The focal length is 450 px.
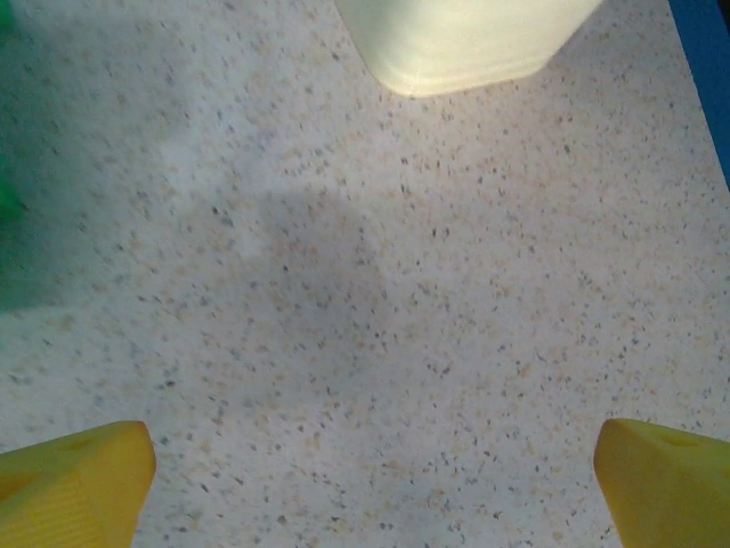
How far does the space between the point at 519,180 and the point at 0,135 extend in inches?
9.22

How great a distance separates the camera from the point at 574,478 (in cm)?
19.4

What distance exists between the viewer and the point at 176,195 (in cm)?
18.8

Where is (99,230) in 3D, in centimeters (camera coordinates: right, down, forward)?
(-10.7, -1.9, 17.7)

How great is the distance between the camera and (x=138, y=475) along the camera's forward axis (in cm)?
8.9

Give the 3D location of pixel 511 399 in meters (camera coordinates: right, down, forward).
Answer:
(0.064, 0.053, 0.197)

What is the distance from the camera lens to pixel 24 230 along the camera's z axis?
6.71 inches

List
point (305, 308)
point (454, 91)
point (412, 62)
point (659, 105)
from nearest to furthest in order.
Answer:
point (305, 308) < point (412, 62) < point (454, 91) < point (659, 105)

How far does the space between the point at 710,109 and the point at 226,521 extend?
36.7 cm

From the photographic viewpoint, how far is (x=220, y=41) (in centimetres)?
21.5

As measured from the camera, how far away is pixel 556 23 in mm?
213

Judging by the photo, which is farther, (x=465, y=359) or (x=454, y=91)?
(x=454, y=91)

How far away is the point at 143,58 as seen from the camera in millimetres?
203

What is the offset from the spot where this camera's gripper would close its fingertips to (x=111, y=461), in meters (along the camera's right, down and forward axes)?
(-0.048, -0.001, -0.013)

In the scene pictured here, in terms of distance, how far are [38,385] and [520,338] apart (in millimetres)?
195

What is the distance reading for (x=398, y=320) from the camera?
0.196 metres

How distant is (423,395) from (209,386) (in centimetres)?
8.7

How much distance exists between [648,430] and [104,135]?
0.705 ft

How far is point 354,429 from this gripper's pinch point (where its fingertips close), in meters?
0.089

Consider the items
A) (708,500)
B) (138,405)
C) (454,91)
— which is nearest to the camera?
(708,500)

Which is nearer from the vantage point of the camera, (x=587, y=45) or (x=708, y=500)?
(x=708, y=500)

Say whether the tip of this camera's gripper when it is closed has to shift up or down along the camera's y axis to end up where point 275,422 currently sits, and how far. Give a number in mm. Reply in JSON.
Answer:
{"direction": "down", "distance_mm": 21}

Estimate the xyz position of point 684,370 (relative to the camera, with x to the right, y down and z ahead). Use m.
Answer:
(0.161, 0.047, 0.224)

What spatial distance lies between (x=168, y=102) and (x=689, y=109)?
12.16 inches

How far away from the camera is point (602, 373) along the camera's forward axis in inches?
8.35

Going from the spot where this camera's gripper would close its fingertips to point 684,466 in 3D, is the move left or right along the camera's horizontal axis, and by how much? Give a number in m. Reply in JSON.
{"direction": "right", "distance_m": 0.048}

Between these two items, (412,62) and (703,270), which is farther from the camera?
(703,270)
